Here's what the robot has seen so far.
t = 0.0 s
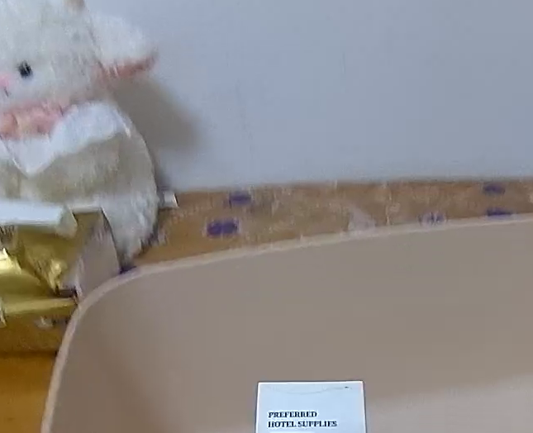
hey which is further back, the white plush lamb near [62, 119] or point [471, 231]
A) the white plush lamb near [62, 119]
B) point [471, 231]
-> A
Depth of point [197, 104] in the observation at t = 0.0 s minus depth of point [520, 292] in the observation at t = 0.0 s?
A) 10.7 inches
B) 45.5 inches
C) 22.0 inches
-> A
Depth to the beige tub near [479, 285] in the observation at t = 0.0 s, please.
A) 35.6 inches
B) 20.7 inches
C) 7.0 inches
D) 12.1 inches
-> D
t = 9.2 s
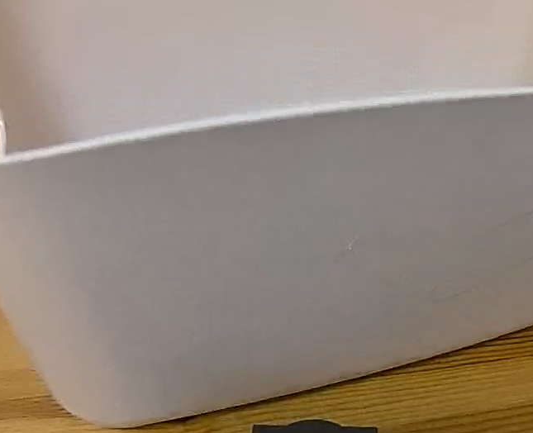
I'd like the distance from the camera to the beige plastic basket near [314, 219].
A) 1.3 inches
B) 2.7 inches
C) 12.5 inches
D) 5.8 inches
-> D
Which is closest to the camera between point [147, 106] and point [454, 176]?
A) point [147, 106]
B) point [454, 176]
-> B
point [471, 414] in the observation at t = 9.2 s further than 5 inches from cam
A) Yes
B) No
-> A
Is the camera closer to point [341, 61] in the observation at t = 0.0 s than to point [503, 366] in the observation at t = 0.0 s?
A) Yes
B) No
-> B
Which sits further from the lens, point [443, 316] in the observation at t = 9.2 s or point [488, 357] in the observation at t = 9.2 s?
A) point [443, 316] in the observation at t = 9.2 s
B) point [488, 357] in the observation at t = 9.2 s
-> B
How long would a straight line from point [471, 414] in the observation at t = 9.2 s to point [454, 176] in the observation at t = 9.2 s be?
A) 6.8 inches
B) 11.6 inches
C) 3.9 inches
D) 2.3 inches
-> C
